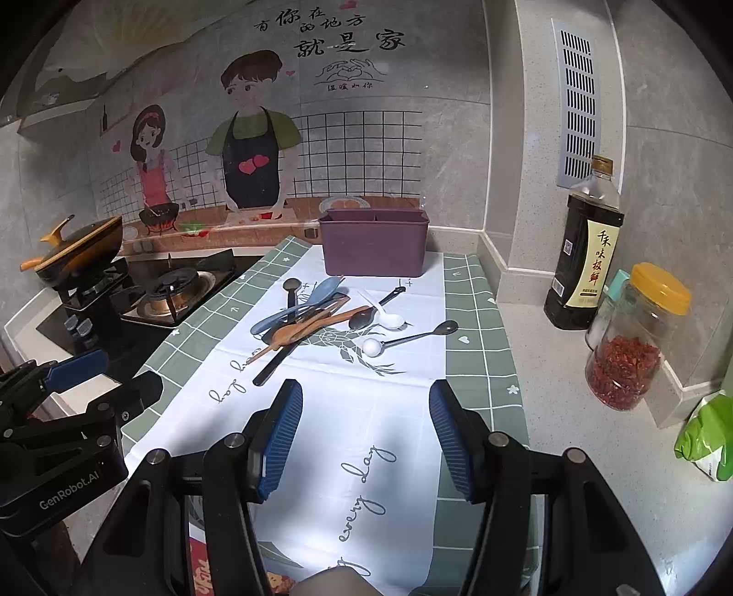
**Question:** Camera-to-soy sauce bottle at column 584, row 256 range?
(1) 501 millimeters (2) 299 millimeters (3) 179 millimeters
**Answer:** 2

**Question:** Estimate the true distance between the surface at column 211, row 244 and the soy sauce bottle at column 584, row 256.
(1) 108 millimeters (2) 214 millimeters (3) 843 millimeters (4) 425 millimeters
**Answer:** 3

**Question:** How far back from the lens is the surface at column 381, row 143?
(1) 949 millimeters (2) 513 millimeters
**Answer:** 2

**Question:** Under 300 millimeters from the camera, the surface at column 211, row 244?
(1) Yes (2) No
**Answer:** 2

